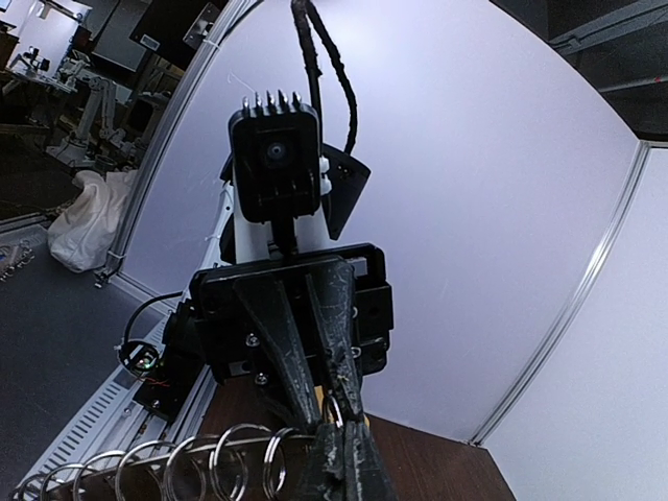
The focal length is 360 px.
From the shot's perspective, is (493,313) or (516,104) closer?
(516,104)

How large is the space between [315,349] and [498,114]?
71.1 cm

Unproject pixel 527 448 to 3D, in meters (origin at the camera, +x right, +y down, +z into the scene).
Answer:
(0.454, 0.482, 0.674)

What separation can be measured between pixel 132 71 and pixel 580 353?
616.1 cm

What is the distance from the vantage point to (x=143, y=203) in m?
0.65

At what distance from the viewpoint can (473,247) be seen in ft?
2.38

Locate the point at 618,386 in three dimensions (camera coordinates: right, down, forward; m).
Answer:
(0.586, 0.291, 0.541)

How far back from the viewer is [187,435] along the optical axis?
0.42m

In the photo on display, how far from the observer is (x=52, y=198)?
2.19 m

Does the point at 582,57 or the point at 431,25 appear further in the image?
the point at 582,57

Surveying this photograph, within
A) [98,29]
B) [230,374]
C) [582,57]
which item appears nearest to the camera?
[230,374]

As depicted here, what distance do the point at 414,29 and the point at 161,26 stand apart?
52.8cm

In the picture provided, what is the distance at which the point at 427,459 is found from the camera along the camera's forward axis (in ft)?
2.09

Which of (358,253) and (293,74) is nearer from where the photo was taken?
(358,253)

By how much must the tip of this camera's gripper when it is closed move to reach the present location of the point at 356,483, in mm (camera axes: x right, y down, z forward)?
(2, -6, -30)

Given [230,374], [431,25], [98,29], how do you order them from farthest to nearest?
[98,29]
[431,25]
[230,374]

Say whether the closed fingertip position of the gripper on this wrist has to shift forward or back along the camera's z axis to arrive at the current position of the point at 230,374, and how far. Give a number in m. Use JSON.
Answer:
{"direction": "forward", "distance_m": 0.082}

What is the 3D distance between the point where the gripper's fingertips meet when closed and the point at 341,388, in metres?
0.02

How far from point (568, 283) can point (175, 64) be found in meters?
1.08

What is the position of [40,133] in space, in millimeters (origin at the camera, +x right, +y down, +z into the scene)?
(-3301, -1269, 2811)

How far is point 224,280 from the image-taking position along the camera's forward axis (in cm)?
15.6

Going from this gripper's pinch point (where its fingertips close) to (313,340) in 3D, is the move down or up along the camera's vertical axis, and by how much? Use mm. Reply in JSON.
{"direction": "up", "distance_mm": 19}

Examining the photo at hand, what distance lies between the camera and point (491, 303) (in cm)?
75.9

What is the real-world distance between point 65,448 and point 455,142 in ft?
2.66

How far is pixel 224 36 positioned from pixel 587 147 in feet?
2.78

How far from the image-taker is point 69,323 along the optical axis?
0.46m

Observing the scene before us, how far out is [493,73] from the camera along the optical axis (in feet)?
2.10
